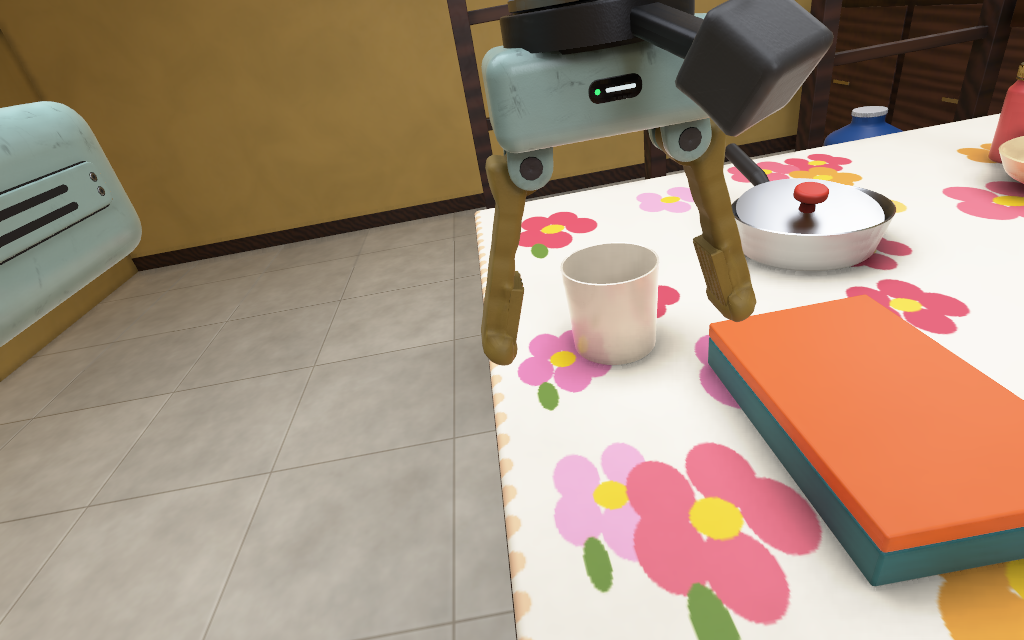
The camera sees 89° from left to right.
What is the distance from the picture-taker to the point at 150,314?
2.729m

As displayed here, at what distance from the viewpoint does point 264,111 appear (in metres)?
2.980

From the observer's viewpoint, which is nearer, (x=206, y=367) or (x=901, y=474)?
(x=901, y=474)

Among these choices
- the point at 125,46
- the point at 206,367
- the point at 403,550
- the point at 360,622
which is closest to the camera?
the point at 360,622

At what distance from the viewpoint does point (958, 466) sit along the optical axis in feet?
0.977

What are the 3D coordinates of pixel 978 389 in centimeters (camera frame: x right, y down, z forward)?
(30.5, 4.5, 34.5)

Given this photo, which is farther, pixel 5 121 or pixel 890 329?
pixel 890 329

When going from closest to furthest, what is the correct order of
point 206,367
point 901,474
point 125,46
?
point 901,474
point 206,367
point 125,46

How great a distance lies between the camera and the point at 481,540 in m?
1.240

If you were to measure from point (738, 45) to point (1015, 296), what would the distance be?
22.13 inches

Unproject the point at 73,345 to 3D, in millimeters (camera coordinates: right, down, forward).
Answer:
(-2125, 124, 2551)

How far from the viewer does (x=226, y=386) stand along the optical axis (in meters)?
2.007

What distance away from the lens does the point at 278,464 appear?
1.581 metres

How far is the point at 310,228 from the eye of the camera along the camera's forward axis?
3327 mm

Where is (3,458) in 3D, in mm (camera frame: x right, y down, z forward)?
(-1772, 483, 1835)

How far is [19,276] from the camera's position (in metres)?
0.207

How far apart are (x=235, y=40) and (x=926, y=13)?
10.558 feet

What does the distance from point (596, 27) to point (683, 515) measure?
0.988 feet

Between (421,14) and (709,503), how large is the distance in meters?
3.090

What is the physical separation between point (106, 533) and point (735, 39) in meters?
1.888

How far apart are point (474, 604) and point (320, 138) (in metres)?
2.778

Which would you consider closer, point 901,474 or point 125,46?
point 901,474

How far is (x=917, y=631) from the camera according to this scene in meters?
0.270
